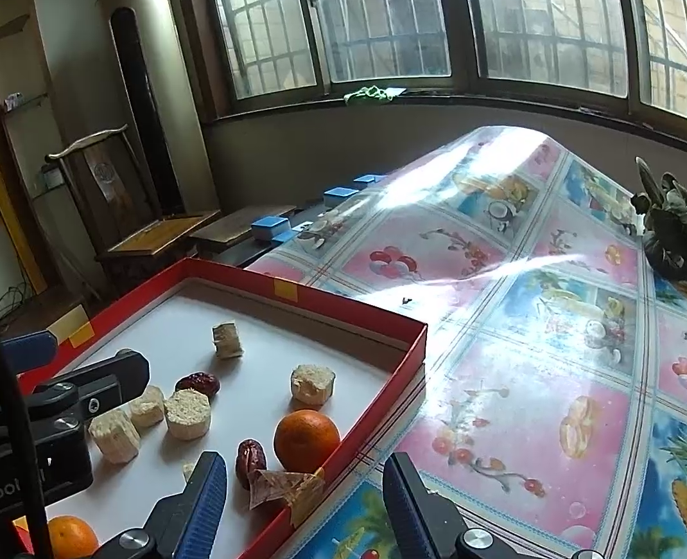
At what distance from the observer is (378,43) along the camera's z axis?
5.060ft

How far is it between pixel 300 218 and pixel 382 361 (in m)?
0.308

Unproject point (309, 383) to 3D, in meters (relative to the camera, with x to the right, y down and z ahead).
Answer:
(-0.020, 0.064, 0.237)

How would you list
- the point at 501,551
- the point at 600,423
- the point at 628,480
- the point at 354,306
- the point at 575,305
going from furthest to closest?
the point at 575,305, the point at 354,306, the point at 600,423, the point at 628,480, the point at 501,551

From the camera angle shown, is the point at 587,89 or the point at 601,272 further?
the point at 587,89

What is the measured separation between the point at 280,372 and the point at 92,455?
0.146 m

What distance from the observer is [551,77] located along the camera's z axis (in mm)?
1209

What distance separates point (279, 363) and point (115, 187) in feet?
5.476

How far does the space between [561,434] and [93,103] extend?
2.168 metres

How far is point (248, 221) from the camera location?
4.886ft

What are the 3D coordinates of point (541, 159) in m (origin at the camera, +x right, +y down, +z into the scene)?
(0.292, -0.189, 0.518)

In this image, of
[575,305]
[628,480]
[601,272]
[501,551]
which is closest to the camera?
[501,551]

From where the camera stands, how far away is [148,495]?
0.181 meters

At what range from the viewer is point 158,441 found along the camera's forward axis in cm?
21.5

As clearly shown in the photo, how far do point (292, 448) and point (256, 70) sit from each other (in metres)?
2.226

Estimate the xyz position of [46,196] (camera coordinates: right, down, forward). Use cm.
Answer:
(-139.0, -48.9, 150.0)

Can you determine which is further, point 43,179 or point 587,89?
point 43,179

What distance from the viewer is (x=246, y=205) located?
80.13 inches

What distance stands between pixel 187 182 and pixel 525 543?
78.21 inches

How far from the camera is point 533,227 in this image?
430 millimetres

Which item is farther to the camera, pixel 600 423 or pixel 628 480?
pixel 600 423

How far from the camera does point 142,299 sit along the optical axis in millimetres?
350

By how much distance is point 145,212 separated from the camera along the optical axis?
1724 mm
